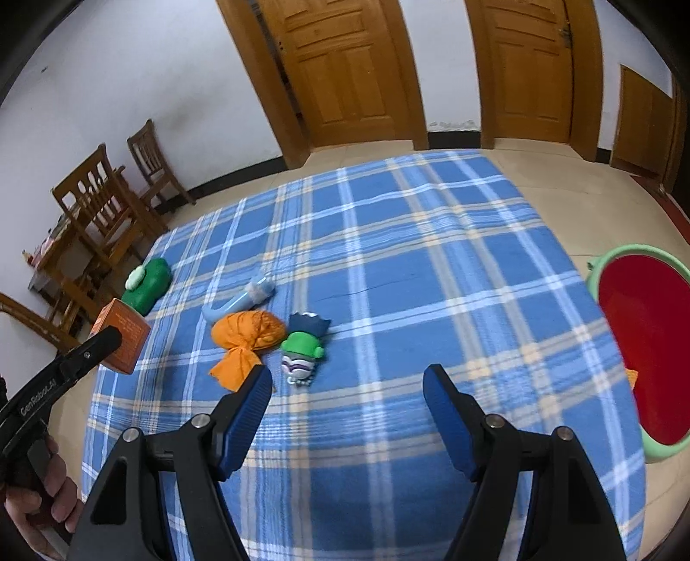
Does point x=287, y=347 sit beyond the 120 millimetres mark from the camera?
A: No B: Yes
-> B
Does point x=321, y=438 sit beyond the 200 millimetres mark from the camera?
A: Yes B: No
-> B
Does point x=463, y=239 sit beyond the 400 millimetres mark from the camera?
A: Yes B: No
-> B
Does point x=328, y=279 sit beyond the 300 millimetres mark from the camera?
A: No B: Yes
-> A
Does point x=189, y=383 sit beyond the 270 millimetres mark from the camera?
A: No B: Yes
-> A
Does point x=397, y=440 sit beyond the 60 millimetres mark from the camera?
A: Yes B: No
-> A
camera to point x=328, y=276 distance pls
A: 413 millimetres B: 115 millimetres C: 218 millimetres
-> C
